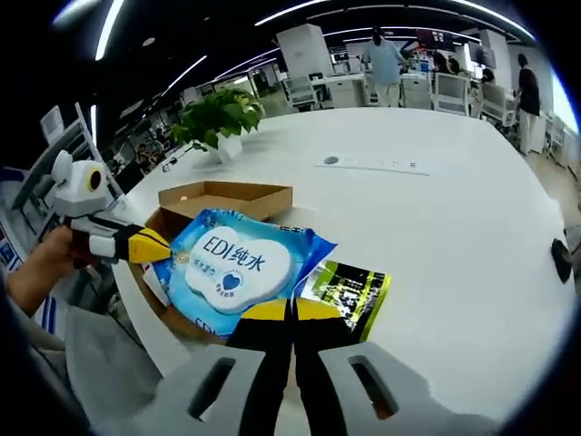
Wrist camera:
[request] Is point 213,257 or the dark green packet near 349,289 the nearer one?
[reply] point 213,257
[request] What is the distance between the camera and the tabletop near 446,227, in cm?
[reply] 23.9
[request] At what distance from the camera does point 178,104 appear, in cm?
[reply] 479.4
